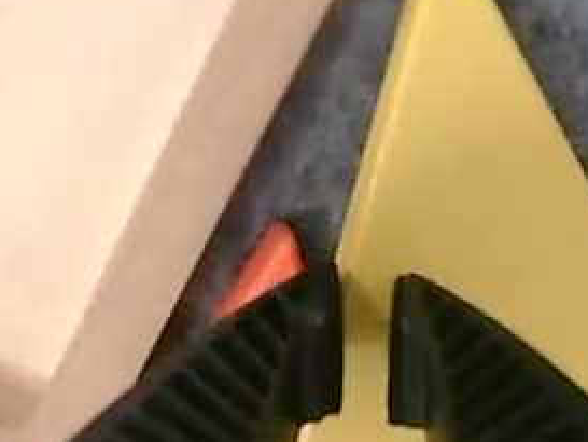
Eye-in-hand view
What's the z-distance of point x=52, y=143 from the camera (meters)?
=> 0.127m.
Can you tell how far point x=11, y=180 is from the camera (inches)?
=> 5.1in.
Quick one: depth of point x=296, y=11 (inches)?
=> 4.4in.
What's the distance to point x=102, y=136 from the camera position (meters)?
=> 0.125m.
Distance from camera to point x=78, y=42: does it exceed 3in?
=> Yes.
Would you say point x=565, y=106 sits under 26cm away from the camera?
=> Yes.
